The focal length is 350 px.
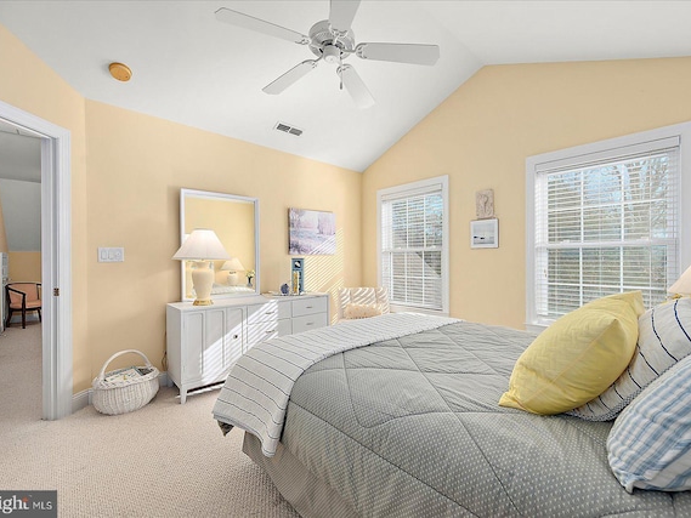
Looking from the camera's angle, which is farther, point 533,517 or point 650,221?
point 650,221

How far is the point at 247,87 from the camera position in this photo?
3.03 meters

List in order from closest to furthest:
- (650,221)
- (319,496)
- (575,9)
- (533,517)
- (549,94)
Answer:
1. (533,517)
2. (319,496)
3. (575,9)
4. (650,221)
5. (549,94)

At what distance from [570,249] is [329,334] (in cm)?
232

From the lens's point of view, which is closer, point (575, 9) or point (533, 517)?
point (533, 517)

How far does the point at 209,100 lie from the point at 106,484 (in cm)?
283

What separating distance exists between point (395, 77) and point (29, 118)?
2785 millimetres

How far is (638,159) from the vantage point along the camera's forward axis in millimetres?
2567

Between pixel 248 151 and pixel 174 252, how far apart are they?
1.30 meters

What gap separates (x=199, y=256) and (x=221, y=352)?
849mm

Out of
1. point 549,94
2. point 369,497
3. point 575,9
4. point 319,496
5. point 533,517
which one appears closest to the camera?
point 533,517

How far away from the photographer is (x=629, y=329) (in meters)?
1.03

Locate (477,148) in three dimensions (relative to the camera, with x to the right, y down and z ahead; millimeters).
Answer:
(1371, -1136, 3532)

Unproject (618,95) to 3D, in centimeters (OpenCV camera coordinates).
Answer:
(212, -127, 261)

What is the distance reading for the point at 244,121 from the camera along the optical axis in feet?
11.3

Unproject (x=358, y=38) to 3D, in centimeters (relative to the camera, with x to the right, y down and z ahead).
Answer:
(12, -177, 280)

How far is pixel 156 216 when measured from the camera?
126 inches

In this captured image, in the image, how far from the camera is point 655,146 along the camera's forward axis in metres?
2.43

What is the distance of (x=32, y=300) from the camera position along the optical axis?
241 inches

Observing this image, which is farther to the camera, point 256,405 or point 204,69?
point 204,69

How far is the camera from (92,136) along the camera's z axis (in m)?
2.87

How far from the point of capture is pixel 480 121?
3504mm

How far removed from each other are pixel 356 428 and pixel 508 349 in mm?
940
